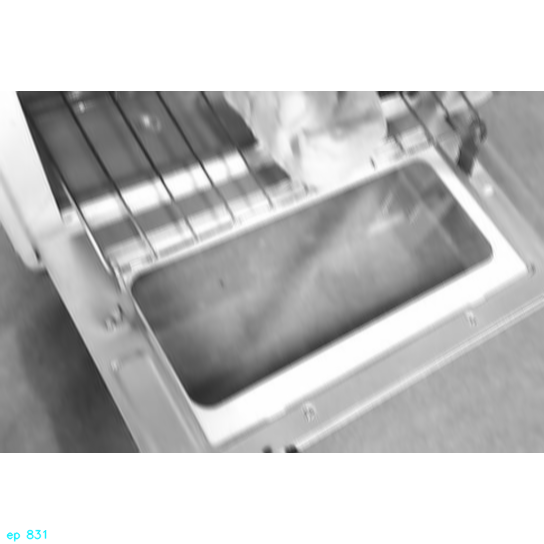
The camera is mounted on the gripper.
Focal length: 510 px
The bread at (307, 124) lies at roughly 0.26 m from the camera.
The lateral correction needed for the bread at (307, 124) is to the right.
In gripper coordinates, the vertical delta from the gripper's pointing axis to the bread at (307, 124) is 0.08 m up.
